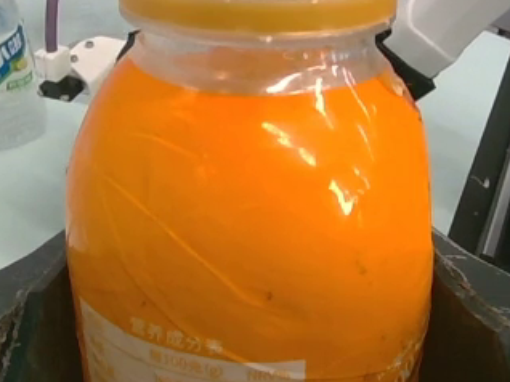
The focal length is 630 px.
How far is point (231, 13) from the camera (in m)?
0.082
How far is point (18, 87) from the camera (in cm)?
53.2
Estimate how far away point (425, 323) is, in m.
0.103
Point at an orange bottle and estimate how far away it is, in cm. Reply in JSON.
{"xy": [252, 235], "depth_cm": 8.3}
